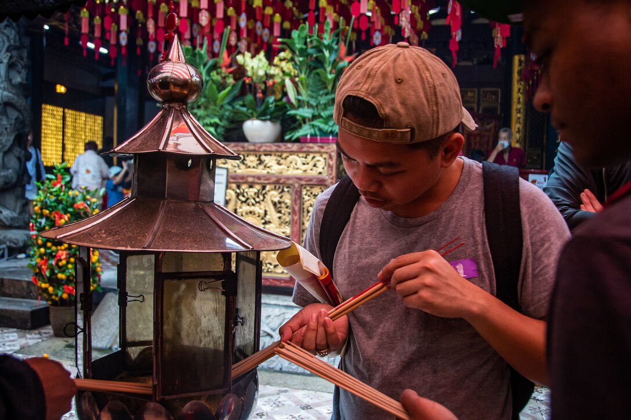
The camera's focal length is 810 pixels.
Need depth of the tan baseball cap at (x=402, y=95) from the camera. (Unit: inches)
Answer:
51.1 in
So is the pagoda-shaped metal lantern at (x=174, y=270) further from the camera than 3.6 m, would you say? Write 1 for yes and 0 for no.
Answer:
0
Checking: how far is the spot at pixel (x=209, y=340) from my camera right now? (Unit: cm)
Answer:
159.9 cm
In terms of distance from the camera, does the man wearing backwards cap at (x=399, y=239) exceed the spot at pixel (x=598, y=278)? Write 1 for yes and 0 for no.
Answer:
1
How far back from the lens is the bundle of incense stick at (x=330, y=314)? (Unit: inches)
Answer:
56.5 in
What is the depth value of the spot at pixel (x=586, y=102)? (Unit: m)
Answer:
0.900 m
